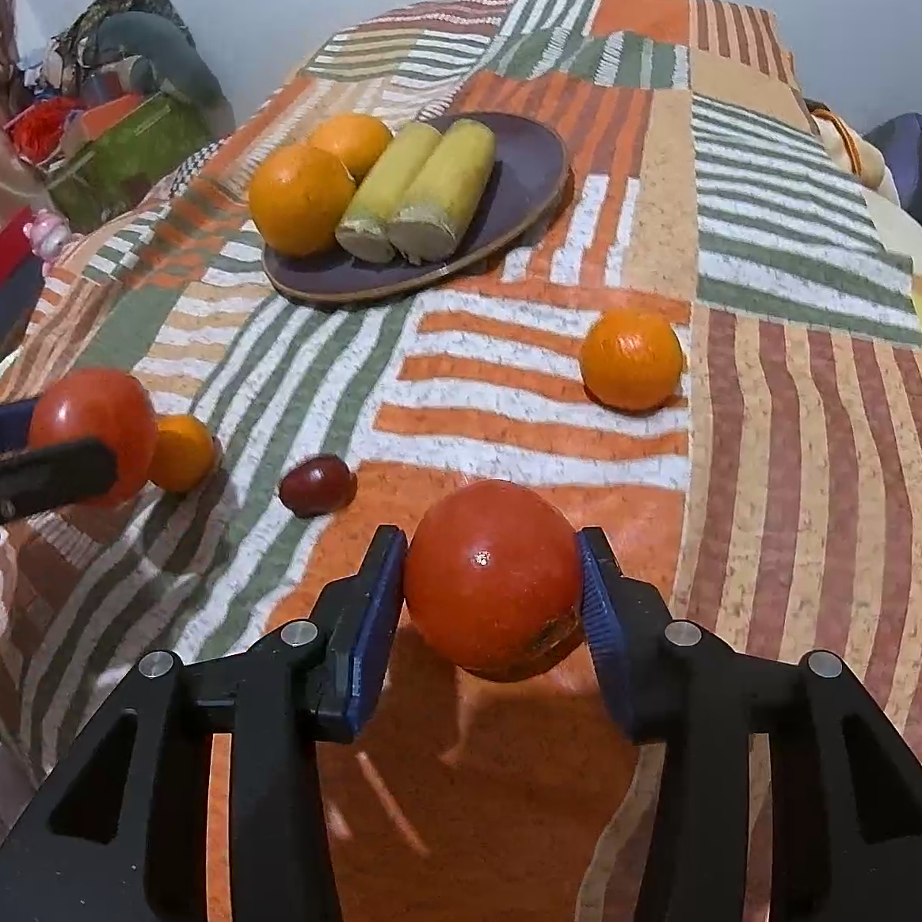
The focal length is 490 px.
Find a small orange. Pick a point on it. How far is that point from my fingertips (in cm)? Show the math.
Where the fingertips would meet: pixel (489, 558), depth ≈ 12.9 cm
Small orange: pixel (629, 357), depth ≈ 15.8 cm
Forward = object depth − fingertip depth = 15.8 − 12.9 = 2.9 cm
Right of the fingertips ≈ 4.7 cm
Down from the fingertips ≈ -5.8 cm
Distance = √(forward² + right² + down²) = √(2.9² + 4.7² + (-5.8)²) = 8.0 cm
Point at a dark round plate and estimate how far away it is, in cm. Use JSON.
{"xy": [528, 174], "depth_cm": 25.5}
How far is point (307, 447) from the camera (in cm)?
18.3
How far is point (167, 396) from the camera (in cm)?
22.1
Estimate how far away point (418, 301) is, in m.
0.217
